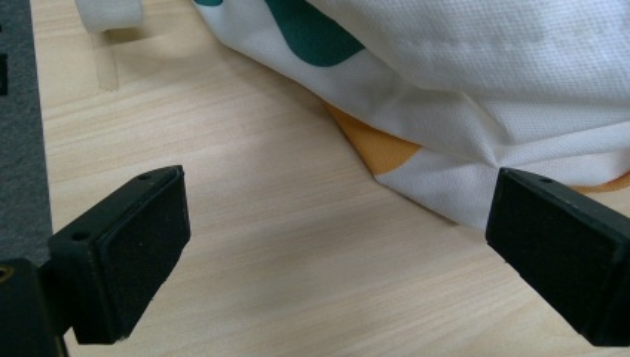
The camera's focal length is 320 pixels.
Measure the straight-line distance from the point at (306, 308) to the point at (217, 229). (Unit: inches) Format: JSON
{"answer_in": 2.0}
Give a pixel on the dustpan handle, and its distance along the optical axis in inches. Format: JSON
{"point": null, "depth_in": null}
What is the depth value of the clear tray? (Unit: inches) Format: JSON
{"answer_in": null}
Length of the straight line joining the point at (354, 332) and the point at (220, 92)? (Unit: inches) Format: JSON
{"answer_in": 5.0}
